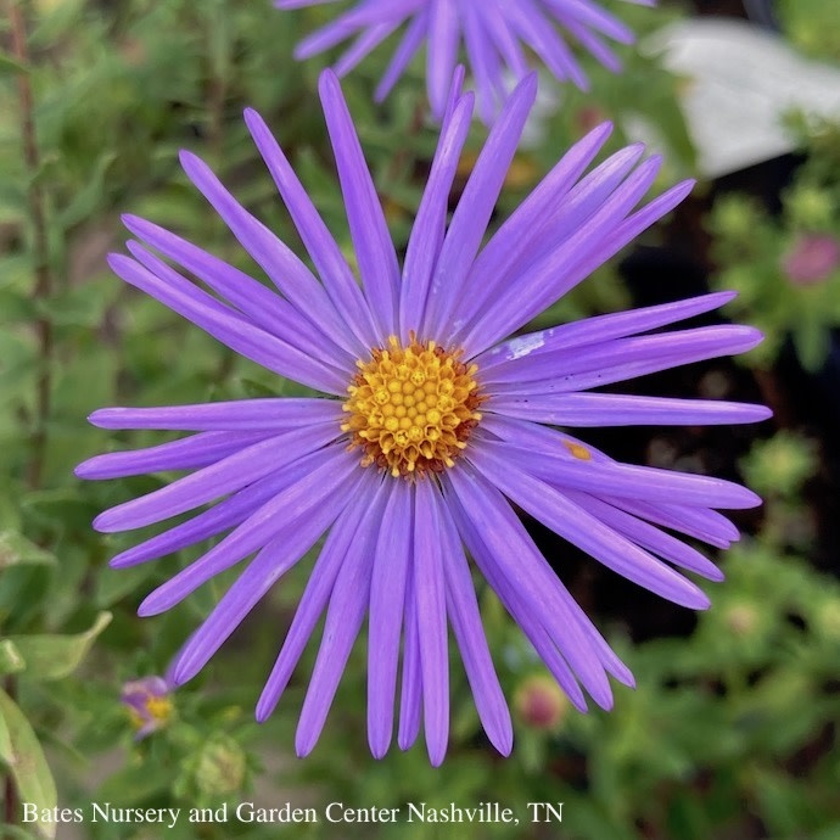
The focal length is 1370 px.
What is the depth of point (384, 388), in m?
0.089
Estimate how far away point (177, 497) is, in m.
0.075
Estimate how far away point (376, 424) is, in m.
0.088
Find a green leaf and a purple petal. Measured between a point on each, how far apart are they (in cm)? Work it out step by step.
Green leaf: at (57, 650), depth ≈ 8.7 cm
Purple petal: at (431, 620), depth ≈ 7.8 cm
Gap across the image ≈ 2.4 cm
Depth gap = 8.7 - 7.8 = 0.9 cm
Total distance = √(gap across the image² + depth gap²) = √(2.4² + 0.9²) = 2.6 cm
